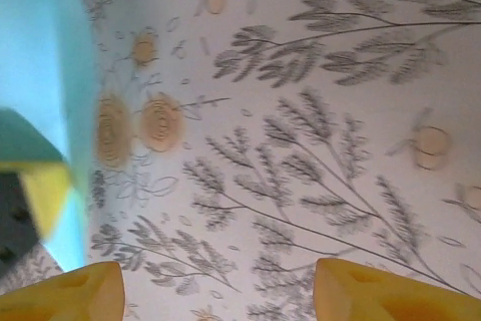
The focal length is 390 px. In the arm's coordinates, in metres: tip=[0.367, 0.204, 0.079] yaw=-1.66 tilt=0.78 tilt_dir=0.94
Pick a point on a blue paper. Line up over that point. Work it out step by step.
Blue paper: pixel (32, 65)
Where the gripper would land: (332, 215)
Error right in the image ≈ -0.118 m
Error up in the image ≈ 0.061 m
Image right, in the arm's axes = (cos(yaw), sin(yaw)) = (cos(-1.66), sin(-1.66)) = (-0.089, -0.996)
Image up, in the arm's axes = (-sin(yaw), cos(yaw)) = (0.996, -0.089)
Move = error right · image right + error up · image up = -0.118 · (-0.089, -0.996) + 0.061 · (0.996, -0.089) = (0.071, 0.112) m
Goal = tip + move = (0.367, 0.204) + (0.071, 0.112) = (0.438, 0.316) m
Length of the move = √(0.071² + 0.112²) = 0.133 m
Already lined up (within 0.02 m)? 0.133 ≥ 0.02, so no
